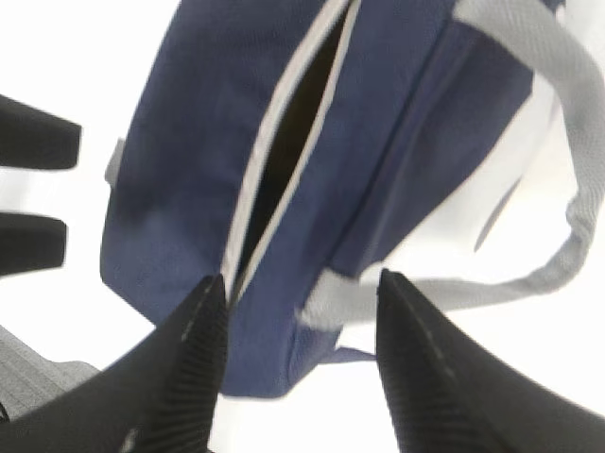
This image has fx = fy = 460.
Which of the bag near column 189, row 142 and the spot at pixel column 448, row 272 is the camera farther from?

spot at pixel column 448, row 272

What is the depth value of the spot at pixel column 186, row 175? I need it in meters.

0.169

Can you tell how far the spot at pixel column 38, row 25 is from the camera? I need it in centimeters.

52.5

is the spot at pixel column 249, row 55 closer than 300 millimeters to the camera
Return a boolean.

true

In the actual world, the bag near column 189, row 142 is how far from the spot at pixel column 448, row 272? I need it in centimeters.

22.6

